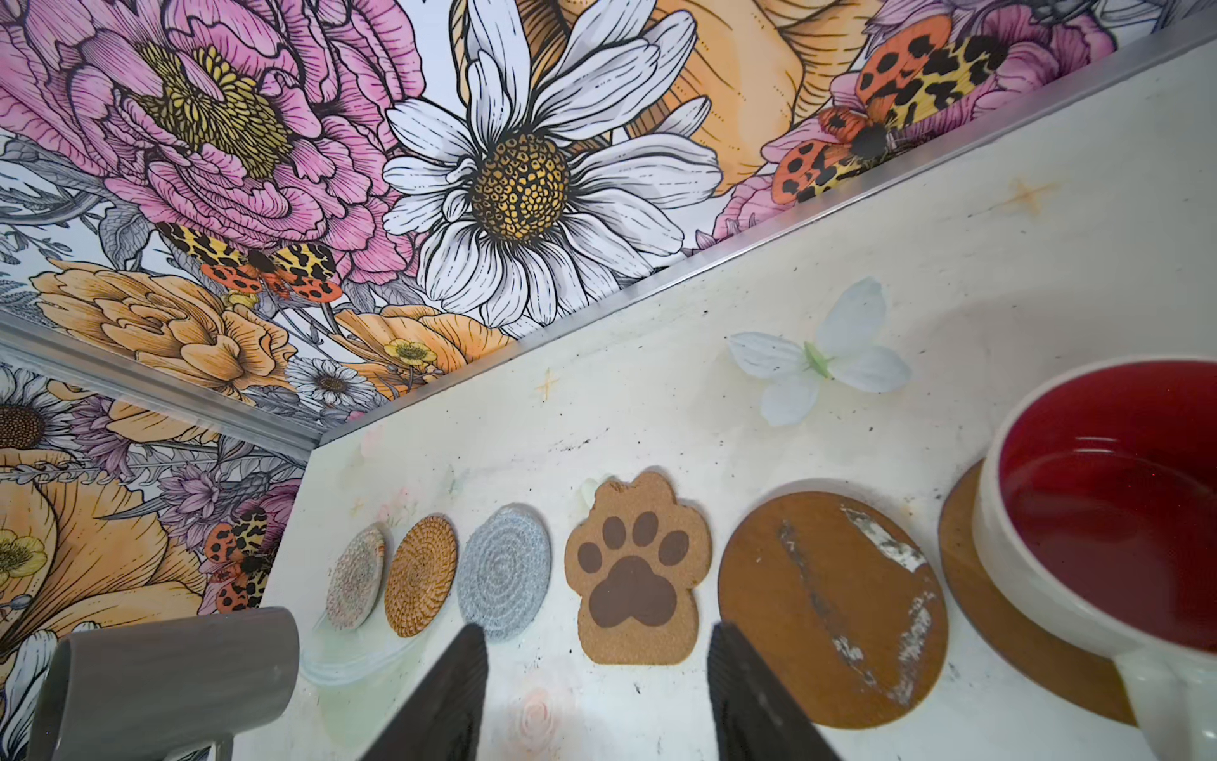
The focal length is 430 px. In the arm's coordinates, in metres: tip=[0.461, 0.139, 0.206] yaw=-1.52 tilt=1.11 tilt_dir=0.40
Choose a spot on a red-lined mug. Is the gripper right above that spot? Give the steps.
Red-lined mug: pixel (1096, 516)
Where the gripper would land: (791, 660)
Offset right in the image ~ 0.139 m
Offset up in the image ~ 0.049 m
Image right, in the arm's axes = (cos(yaw), sin(yaw)) = (cos(-1.52), sin(-1.52)) = (0.051, -0.999)
Image up, in the arm's axes = (-sin(yaw), cos(yaw)) = (0.999, 0.051)
Move = offset right * image right + offset up * image up = 0.139 * (0.051, -0.999) + 0.049 * (0.999, 0.051) = (0.056, -0.136) m
New position = tip + move = (0.461, 0.139) + (0.056, -0.136) = (0.517, 0.003) m
Distance to move = sqrt(0.056**2 + (-0.136)**2) = 0.147 m
Lined up (within 0.02 m)? 0.147 >= 0.02, so no
